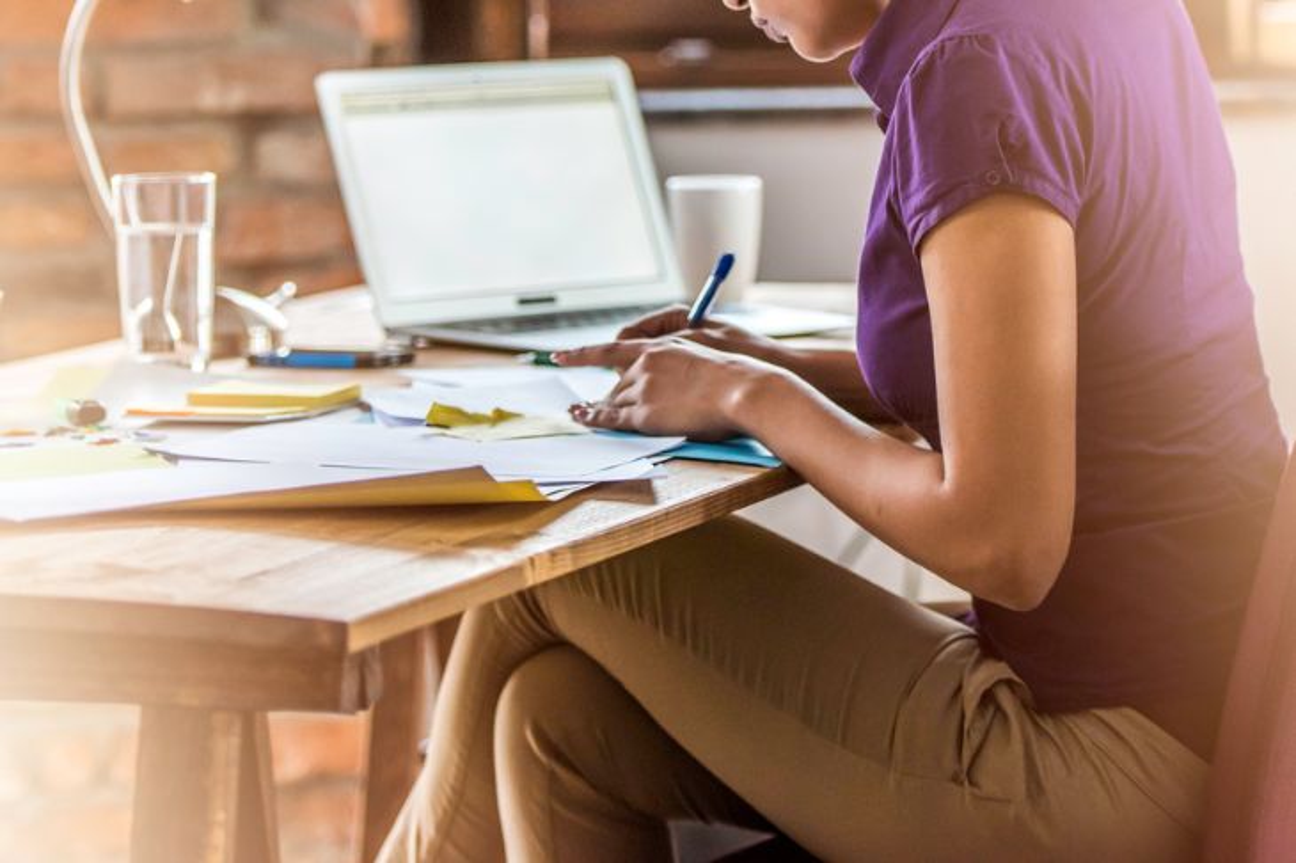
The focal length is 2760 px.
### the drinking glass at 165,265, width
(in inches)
2.6in.

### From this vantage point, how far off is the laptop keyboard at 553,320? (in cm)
208.8cm.

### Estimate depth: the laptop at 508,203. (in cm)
211.9cm.

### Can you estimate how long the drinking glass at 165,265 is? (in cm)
13.0cm.

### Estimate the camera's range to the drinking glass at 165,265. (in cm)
190.1cm.

